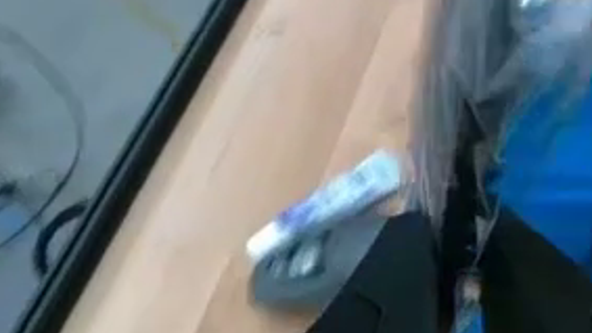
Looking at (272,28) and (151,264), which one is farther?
(272,28)

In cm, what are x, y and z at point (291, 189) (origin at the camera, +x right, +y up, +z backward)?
(-0.1, -1.4, -44.8)

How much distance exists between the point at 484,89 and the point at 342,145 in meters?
0.361

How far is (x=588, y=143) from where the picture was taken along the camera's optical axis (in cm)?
35.1

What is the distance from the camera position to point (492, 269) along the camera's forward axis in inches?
3.37

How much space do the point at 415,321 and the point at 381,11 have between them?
465mm

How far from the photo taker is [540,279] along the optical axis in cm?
7.6

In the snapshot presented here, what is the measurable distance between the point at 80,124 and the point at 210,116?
1.931 m

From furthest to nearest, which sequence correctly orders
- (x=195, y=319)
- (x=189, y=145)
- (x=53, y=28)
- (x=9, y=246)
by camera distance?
1. (x=53, y=28)
2. (x=9, y=246)
3. (x=189, y=145)
4. (x=195, y=319)

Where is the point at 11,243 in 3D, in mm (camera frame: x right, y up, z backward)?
(-819, -221, -2137)

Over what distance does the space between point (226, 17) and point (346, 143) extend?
8.44 inches

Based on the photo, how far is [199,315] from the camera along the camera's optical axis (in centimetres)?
42.5

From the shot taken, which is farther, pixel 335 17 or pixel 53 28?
pixel 53 28

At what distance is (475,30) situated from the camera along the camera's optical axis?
88 millimetres

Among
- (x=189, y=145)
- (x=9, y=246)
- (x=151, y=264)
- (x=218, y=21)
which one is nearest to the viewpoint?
(x=151, y=264)

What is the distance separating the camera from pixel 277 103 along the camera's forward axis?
510mm

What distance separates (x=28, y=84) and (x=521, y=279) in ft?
9.382

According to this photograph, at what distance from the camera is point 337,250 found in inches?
13.65

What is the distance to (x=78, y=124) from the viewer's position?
7.766ft

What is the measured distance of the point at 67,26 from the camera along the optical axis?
2.892 meters

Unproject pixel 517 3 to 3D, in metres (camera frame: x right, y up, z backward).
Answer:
(0.030, 0.022, -0.088)

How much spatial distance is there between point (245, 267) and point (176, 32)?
2103 mm

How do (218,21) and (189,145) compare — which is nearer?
(189,145)
